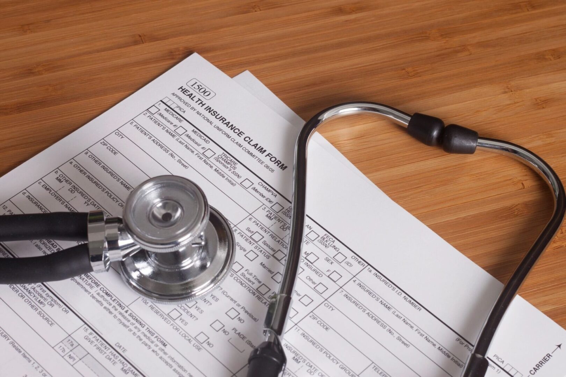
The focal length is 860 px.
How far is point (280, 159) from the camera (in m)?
0.405
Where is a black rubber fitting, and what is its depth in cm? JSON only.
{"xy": [459, 139], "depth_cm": 40.1}
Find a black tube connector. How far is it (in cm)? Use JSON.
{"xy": [442, 134], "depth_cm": 40.4}
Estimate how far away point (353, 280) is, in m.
0.371
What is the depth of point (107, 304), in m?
0.360
